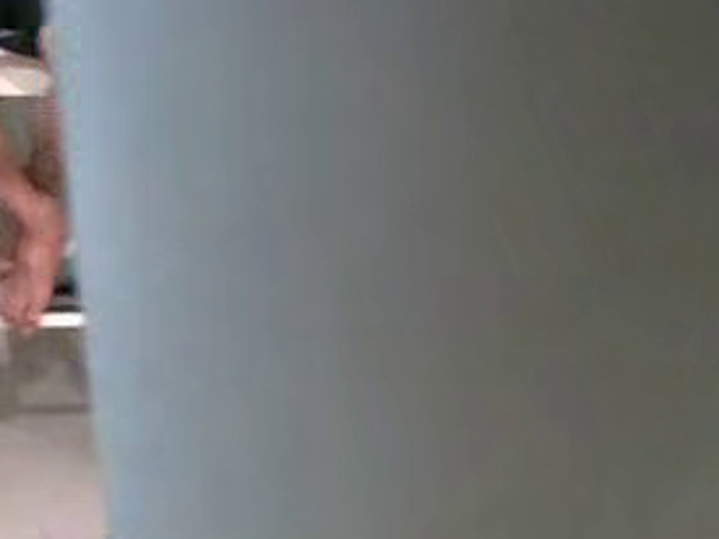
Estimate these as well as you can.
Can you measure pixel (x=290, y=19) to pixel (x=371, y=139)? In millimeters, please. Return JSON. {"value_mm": 6}
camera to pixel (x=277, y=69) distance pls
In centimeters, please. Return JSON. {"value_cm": 4.3}
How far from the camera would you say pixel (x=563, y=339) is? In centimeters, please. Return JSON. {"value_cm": 4.2}
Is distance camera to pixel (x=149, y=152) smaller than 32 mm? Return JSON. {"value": false}
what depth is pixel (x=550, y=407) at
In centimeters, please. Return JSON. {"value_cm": 4.3}
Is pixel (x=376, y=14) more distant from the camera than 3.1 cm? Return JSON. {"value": true}
